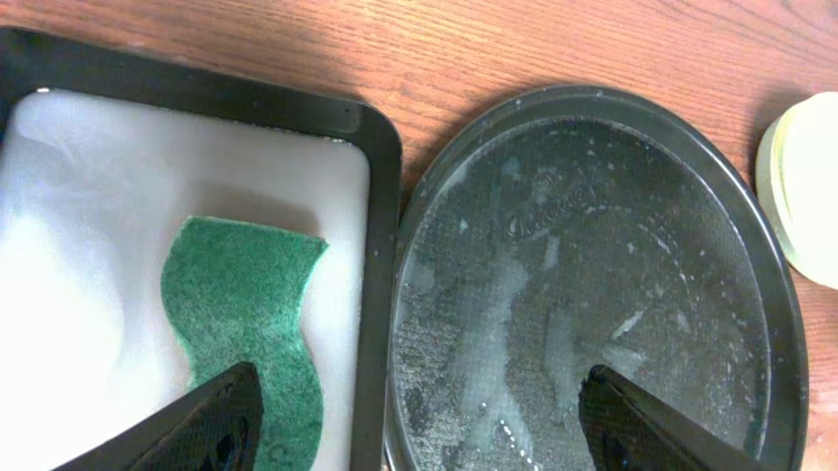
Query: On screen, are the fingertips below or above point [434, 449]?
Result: above
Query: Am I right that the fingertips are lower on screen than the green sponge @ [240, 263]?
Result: yes
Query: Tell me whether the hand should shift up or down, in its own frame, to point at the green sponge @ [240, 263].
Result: down
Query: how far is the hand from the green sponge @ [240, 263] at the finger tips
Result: 12.4 centimeters
